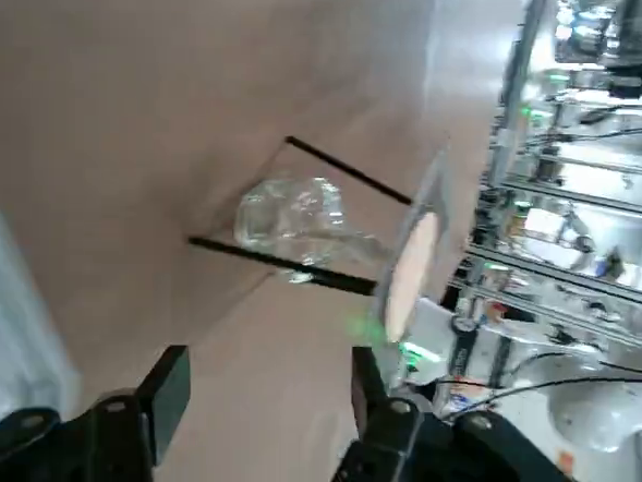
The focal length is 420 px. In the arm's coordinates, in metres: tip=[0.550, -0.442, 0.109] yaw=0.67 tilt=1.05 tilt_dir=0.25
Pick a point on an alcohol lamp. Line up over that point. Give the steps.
Alcohol lamp: at (290, 220)
Where the gripper would land: (90, 272)
Gap right in the picture ≈ 0.126 m
Gap up in the picture ≈ -0.016 m, after correcting for the viewing angle (in raw pixels, the point is above the landing spot)
Picture right, in the arm's axes = (cos(yaw), sin(yaw)) = (cos(0.67), sin(0.67)) = (0.784, 0.621)
Picture up, in the arm's axes = (-sin(yaw), cos(yaw)) = (-0.621, 0.784)
Move = gap right * picture right + gap up * picture up = 0.126 * (0.784, 0.621) + (-0.016) * (-0.621, 0.784) = (0.109, 0.066) m
Goal = tip + move = (0.550, -0.442) + (0.109, 0.066) = (0.659, -0.376) m
Distance to move = sqrt(0.109^2 + 0.066^2) = 0.127 m
Lined up before the move (within 0.02 m)? 0.127 >= 0.02, so no
